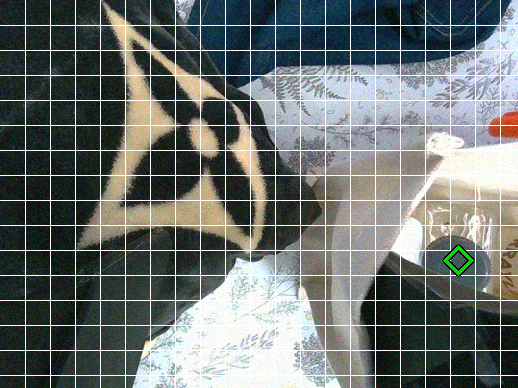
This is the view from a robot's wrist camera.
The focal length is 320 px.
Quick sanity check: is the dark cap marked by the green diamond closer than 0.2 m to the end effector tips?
Yes.
